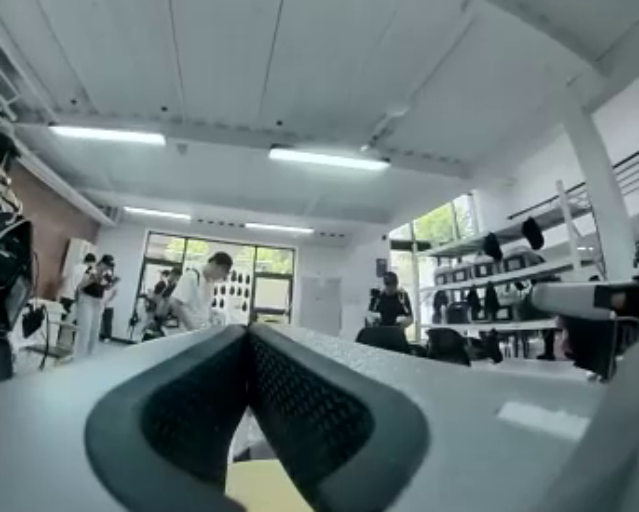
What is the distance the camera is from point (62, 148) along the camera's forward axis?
267.1cm

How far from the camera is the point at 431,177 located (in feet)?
12.692

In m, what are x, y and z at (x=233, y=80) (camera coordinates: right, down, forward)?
(-0.677, -1.457, 1.959)

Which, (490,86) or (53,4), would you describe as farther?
(490,86)

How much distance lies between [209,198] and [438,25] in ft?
13.507

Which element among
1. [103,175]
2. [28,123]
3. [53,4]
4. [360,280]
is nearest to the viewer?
[53,4]

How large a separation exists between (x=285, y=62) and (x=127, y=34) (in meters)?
1.275

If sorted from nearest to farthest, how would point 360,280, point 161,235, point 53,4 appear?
point 53,4 → point 161,235 → point 360,280

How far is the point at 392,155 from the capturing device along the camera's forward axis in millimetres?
3262

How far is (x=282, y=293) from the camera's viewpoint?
21.745 ft

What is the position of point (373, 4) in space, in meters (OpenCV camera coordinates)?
(0.444, -1.539, 1.357)

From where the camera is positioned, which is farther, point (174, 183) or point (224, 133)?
point (174, 183)

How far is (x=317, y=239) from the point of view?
6507 mm

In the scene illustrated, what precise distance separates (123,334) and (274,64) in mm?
6029

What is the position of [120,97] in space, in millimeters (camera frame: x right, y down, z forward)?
(-1909, -1476, 1961)

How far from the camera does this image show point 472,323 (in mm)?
3235

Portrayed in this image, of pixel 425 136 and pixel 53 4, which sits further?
pixel 425 136

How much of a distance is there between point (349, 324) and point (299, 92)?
5.276 metres

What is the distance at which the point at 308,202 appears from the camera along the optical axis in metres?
4.810

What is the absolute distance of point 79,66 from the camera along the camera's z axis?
4.807 ft

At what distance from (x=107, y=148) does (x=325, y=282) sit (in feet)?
16.476

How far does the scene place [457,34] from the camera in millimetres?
1524

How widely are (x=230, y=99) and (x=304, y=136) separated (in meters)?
0.960
